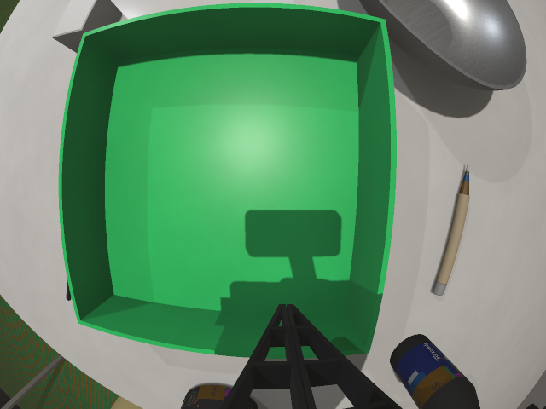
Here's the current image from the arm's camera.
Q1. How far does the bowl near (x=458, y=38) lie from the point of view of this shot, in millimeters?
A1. 150

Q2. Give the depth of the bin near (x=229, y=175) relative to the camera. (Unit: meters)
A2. 0.162

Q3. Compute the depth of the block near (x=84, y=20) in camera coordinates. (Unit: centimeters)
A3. 11.1

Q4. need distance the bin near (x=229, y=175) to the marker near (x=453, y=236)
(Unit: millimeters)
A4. 182

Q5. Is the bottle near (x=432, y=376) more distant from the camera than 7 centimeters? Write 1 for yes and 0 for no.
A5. 1

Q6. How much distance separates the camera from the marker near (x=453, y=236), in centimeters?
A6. 16.2

